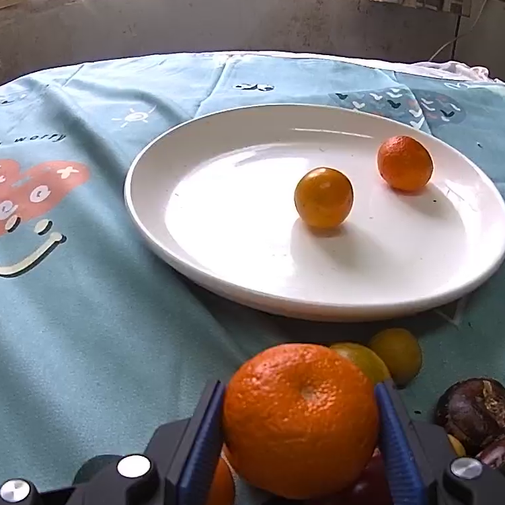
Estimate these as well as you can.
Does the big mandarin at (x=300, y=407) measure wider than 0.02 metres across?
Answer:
Yes.
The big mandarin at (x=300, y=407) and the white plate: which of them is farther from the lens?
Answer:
The white plate.
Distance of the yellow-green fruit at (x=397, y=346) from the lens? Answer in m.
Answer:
0.182 metres.
